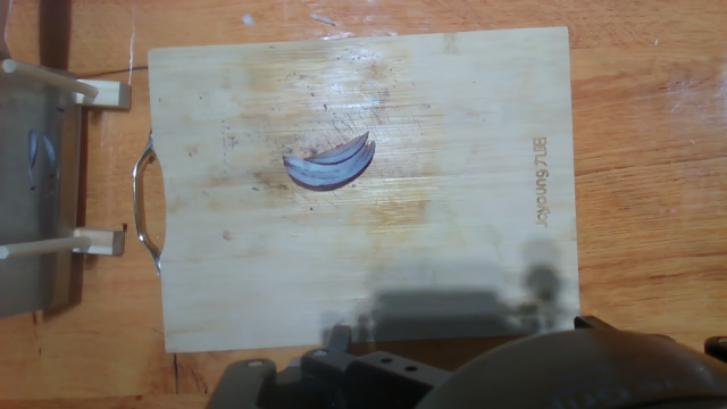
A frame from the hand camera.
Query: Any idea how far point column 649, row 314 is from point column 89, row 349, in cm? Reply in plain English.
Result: As the crow flies, point column 649, row 314 to point column 89, row 349 is 46.0 cm.
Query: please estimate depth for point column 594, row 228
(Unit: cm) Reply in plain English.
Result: Seen from the camera, point column 594, row 228 lies at a depth of 41.7 cm.
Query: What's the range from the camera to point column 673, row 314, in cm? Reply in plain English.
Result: Point column 673, row 314 is at a depth of 42.0 cm.
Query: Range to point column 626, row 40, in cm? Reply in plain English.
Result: The z-distance from the camera to point column 626, row 40 is 41.3 cm.
